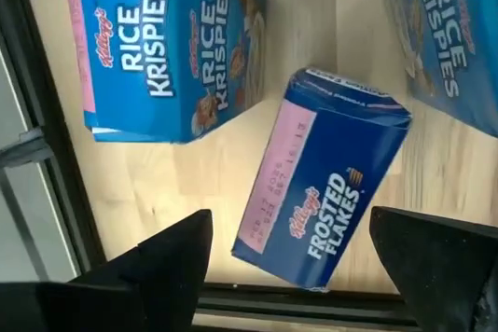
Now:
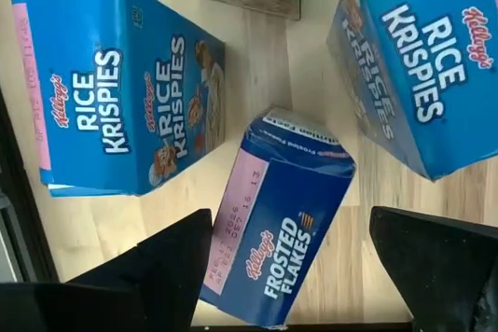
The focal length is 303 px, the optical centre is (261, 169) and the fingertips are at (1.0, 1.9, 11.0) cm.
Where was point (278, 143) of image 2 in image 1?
[324, 94]
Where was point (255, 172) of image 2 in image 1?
[301, 124]
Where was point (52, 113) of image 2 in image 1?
[97, 51]
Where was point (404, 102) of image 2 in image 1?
[489, 44]
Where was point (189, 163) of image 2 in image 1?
[229, 117]
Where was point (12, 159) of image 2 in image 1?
[54, 115]
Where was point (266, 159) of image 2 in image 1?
[313, 109]
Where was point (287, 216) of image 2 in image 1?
[335, 172]
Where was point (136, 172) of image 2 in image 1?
[180, 119]
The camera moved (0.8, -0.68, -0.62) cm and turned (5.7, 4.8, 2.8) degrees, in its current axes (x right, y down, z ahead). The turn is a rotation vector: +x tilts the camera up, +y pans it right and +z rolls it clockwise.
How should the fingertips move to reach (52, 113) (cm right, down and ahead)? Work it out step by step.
In image 1: (97, 51)
Lens distortion: small
Corrected for the turn = (97, 51) rotated by (-5.7, -4.8, -2.8) degrees = (64, 88)
Disparity in y = 88 − 113 = -25 px
Pixels from centre = 88 − 169 = -81 px
Depth = (focal length × move down − pixels from centre × move ahead) ÷ disparity = (303 × (-0.68) − (-81) × (-0.62)) ÷ (-25) = (-206.04 − 50.22) ÷ (-25) = -256.26 ÷ (-25) = 10.3 cm
Right of the camera = (x − centre x) × depth ÷ focal length = (52 − 261) × 10.3 ÷ 303 = -7.1 cm
Down from the camera = (y − centre y) × depth ÷ focal length = (113 − 169) × 10.3 ÷ 303 = -1.9 cm
Offset = (right, down, depth) − fingertips = (-7.1, -1.9, 10.3) − (1.0, 1.9, 11.0) = (-8.1, -3.8, -0.7) cm
Would closing now pinch that exact spot? no
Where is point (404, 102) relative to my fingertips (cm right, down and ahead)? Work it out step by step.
In image 1: (489, 44)
Lens distortion: small
Corrected for the turn = (489, 44) rotated by (-5.7, -4.8, -2.8) degrees = (440, 74)
Disparity in x = 440 − 404 = 36 px
Pixels from centre = 440 − 261 = 179 px
Depth = (focal length × move right − pixels from centre × move ahead) ÷ disparity = (303 × 0.8 − 179 × (-0.62)) ÷ 36 = (242.4 − (-110.98)) ÷ 36 = 353.38 ÷ 36 = 9.8 cm
Right of the camera = (x − centre x) × depth ÷ focal length = (404 − 261) × 9.8 ÷ 303 = 4.6 cm
Down from the camera = (y − centre y) × depth ÷ focal length = (102 − 169) × 9.8 ÷ 303 = -2.2 cm
Offset = (right, down, depth) − fingertips = (4.6, -2.2, 9.8) − (1.0, 1.9, 11.0) = (3.6, -4.1, -1.2) cm
Would closing now pinch that exact spot? no
